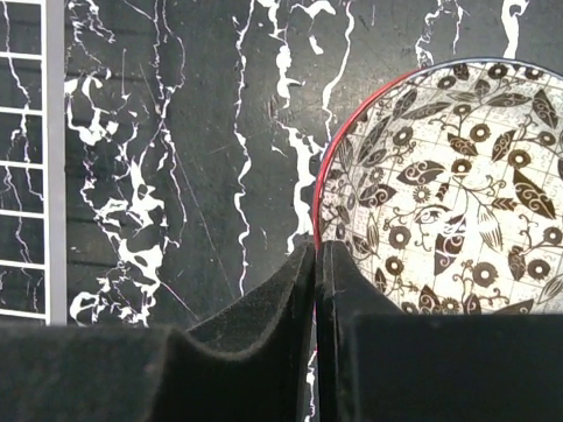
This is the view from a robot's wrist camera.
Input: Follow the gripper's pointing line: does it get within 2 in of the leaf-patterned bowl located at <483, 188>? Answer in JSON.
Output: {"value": false}
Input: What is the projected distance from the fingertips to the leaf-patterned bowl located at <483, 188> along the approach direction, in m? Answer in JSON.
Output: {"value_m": 0.05}
